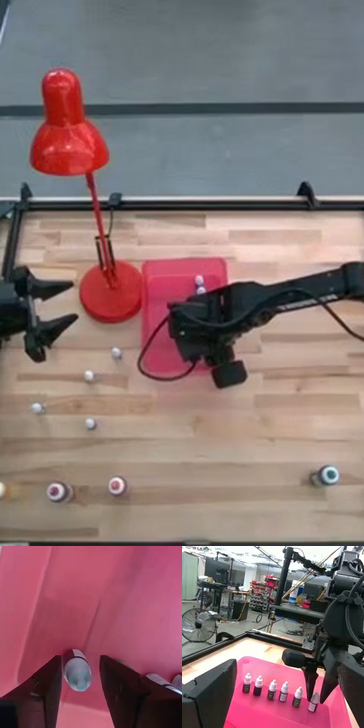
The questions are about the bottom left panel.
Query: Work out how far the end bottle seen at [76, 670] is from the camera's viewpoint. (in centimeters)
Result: ~10.8 centimeters.
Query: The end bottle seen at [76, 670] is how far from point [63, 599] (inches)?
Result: ~2.2 inches.
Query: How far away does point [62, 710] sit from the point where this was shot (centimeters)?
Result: ~14.4 centimeters.
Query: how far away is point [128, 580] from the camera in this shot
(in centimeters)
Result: ~13.6 centimeters.
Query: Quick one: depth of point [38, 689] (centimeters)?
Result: ~6.1 centimeters.
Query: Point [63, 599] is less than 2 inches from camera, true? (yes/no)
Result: No.
